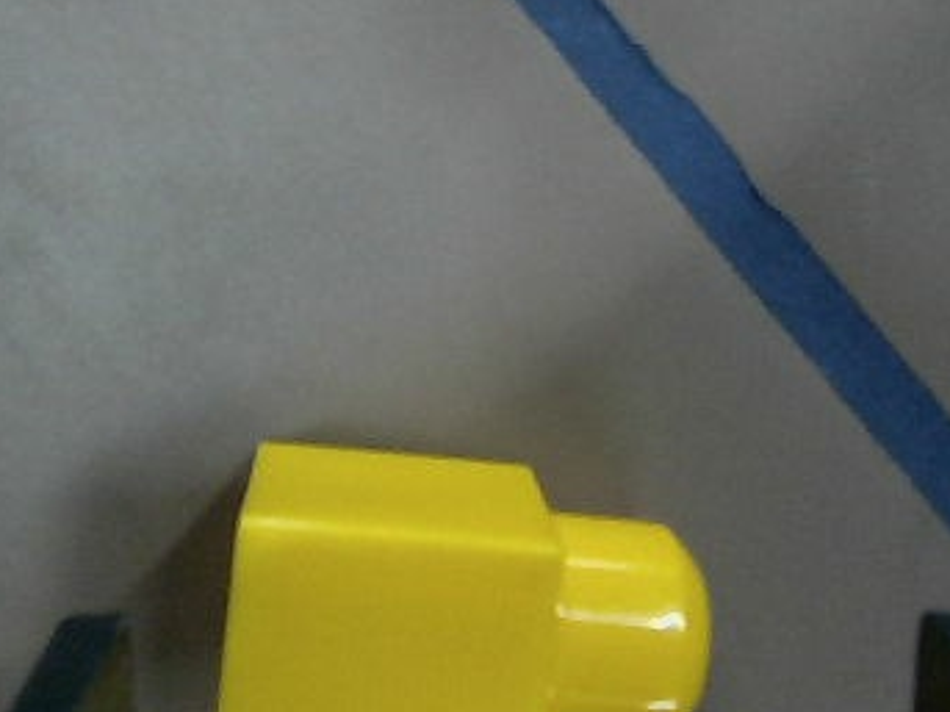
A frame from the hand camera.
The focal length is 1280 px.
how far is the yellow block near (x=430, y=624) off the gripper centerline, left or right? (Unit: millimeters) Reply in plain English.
The off-center distance of the yellow block near (x=430, y=624) from the gripper centerline is 13 millimeters to the left.
